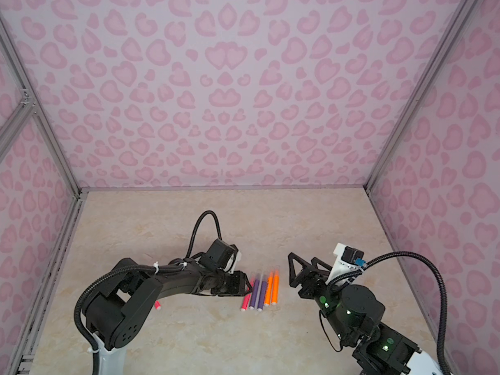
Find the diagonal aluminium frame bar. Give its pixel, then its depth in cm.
(20, 117), 87.1 cm
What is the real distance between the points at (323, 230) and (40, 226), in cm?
98.3
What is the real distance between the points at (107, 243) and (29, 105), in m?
0.488
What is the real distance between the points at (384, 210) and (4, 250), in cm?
130.3
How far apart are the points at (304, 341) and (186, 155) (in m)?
0.728
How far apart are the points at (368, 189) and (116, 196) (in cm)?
101.7
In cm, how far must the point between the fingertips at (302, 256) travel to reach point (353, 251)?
14.3
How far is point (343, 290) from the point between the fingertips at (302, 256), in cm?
18.7
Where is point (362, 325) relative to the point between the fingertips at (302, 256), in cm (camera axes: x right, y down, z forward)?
4.8, 9.6, -19.2
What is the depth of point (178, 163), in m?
1.171
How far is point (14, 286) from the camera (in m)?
0.906
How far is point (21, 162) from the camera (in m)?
0.938
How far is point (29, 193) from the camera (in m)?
0.984
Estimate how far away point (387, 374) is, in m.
0.542
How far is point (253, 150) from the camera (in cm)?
113.9
